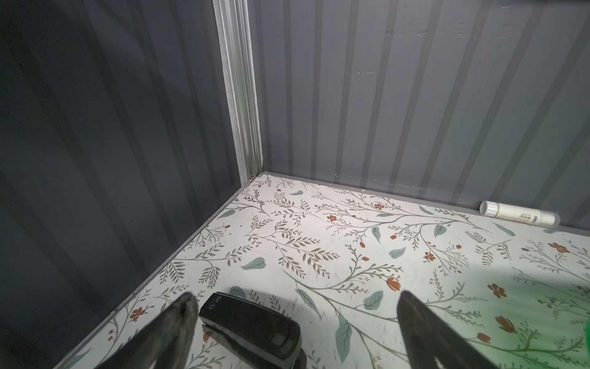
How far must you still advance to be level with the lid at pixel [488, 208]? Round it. 23 centimetres or so.
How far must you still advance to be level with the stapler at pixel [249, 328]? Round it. 4 centimetres or so.
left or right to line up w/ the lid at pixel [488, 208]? right
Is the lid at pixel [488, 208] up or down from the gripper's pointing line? Go down.
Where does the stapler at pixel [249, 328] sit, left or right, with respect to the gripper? Left!
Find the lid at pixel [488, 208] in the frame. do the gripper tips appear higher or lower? In the frame, the gripper tips appear lower than the lid at pixel [488, 208].
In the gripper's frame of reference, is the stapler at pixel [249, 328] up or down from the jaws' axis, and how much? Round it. It's 9 centimetres down in the gripper's frame.
